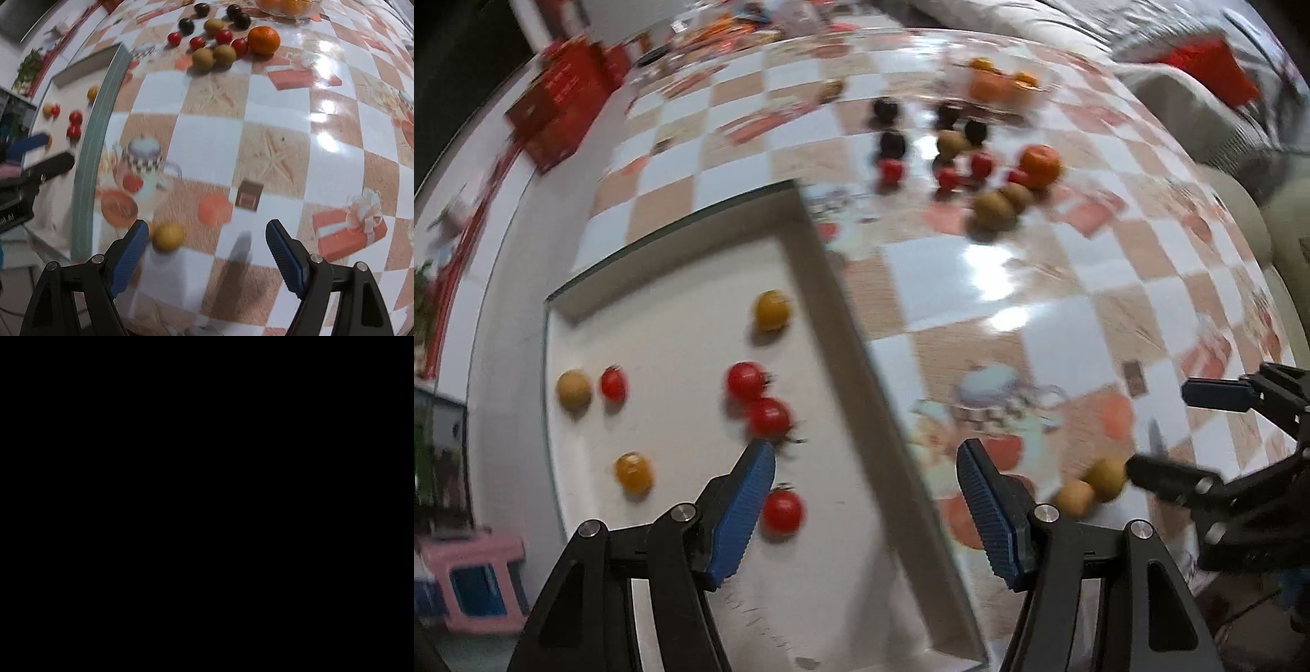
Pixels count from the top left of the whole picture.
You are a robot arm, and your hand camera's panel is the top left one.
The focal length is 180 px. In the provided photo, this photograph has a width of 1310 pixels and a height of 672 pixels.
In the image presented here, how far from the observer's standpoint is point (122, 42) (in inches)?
7.39

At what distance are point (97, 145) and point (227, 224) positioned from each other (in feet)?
0.556

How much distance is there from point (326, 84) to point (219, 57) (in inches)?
4.94

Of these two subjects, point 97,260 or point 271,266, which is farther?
point 271,266

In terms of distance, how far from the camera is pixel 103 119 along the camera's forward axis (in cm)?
18.7

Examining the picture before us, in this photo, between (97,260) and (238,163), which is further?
(238,163)

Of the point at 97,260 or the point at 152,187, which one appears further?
the point at 152,187

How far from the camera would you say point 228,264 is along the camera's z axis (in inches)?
5.48

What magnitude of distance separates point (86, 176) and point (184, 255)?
13.5 cm

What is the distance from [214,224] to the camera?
150mm

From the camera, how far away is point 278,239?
89 mm

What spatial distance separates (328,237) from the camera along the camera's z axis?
125 millimetres

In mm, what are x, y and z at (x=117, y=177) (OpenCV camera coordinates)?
(-99, 10, 179)

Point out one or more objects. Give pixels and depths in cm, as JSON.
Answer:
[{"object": "yellow-tan fruit", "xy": [169, 235], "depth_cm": 13.5}]

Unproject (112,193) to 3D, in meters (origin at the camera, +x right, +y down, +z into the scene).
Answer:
(-0.104, 0.027, 0.176)

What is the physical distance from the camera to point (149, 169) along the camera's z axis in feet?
0.567

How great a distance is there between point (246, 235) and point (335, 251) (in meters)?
0.090

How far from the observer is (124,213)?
16.9 centimetres
